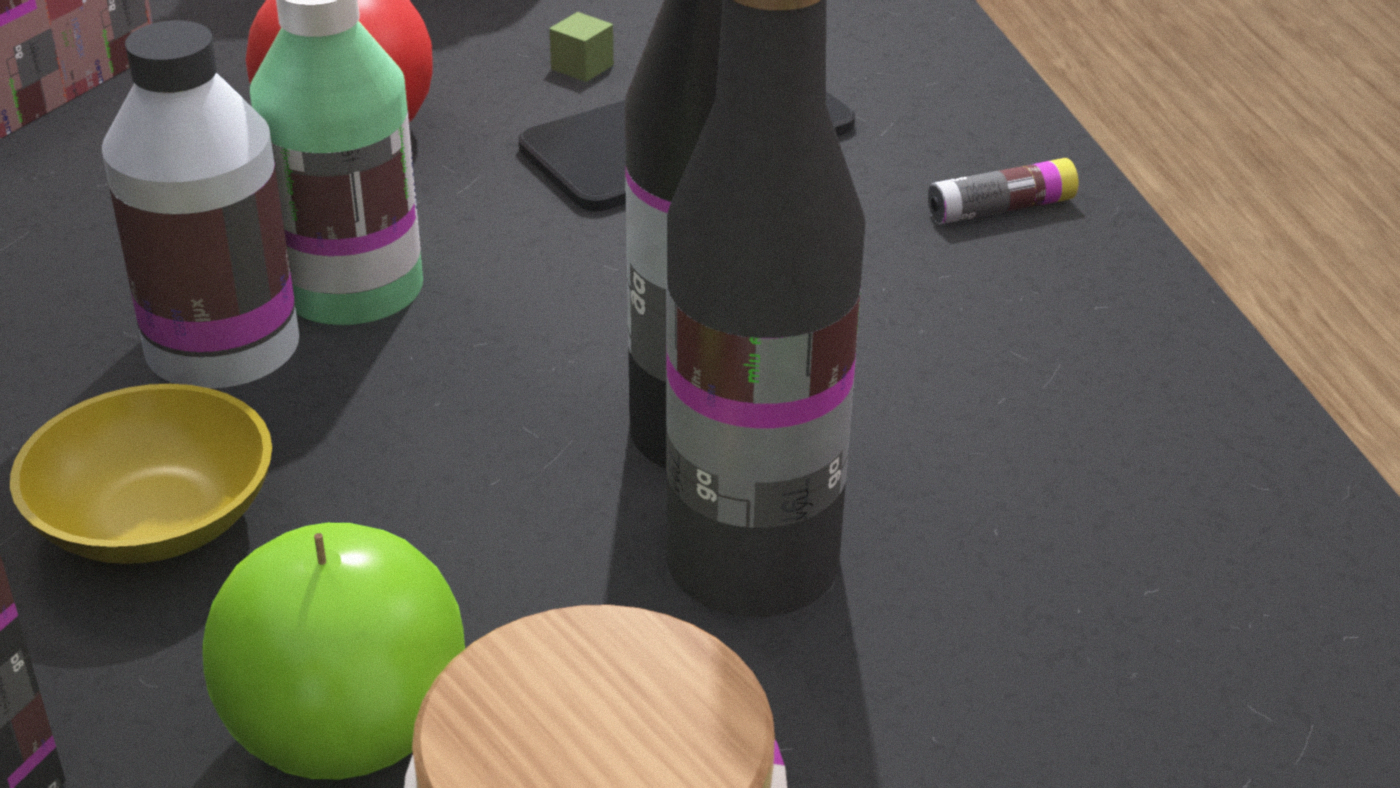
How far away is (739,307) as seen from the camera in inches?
21.92

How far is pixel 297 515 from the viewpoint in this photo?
0.67 meters

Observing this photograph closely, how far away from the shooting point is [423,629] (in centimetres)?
54.6

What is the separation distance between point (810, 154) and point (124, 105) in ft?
0.92

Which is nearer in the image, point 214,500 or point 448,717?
point 448,717

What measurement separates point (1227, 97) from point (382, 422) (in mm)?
1934

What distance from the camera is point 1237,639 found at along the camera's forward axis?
0.63 m

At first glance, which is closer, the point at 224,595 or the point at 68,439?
the point at 224,595

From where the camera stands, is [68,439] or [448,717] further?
[68,439]

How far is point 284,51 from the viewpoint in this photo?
70.7 cm

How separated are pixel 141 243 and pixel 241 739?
8.77 inches

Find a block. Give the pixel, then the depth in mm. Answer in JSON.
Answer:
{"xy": [581, 46], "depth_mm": 915}

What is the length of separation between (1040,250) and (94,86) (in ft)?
1.50

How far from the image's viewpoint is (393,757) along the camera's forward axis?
0.55m

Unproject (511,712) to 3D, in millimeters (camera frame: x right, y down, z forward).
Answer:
(-43, 73, 431)

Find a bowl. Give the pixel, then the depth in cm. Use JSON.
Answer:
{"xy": [142, 472], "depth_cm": 68.2}

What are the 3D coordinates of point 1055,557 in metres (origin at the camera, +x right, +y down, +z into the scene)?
(0.123, 0.057, 0.657)

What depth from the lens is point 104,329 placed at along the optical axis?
0.76m

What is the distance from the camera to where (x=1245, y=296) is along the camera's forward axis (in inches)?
81.62
